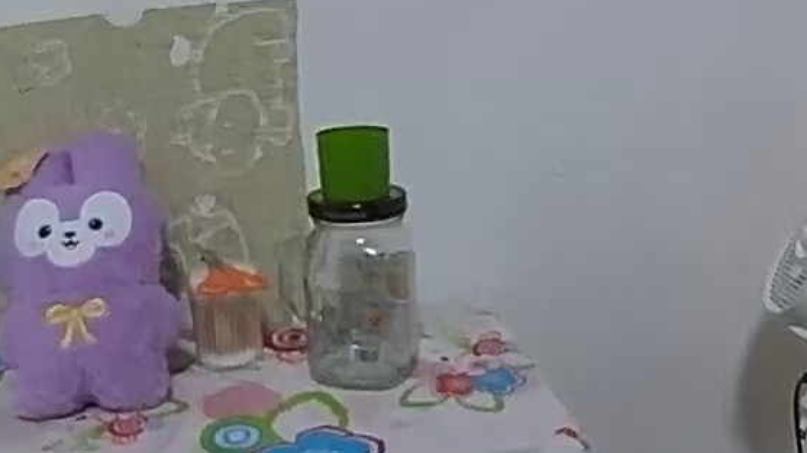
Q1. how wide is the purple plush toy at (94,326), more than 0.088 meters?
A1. yes

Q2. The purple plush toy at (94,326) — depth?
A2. The distance from the camera to the purple plush toy at (94,326) is 0.647 meters.

